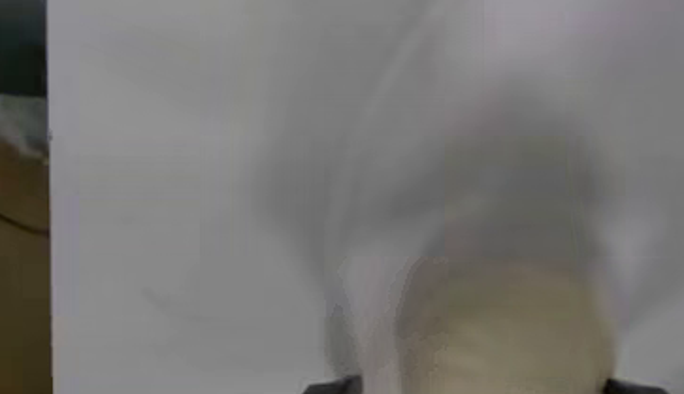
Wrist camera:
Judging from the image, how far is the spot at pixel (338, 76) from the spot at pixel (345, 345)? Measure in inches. 4.2 in
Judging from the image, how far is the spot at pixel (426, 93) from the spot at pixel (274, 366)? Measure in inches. 4.9 in
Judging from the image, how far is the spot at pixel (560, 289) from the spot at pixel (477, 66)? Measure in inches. 3.6 in
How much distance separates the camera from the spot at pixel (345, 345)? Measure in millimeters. 249 mm
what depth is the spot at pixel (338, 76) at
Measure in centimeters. 25.9 cm
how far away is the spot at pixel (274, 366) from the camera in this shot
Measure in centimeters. 25.9 cm
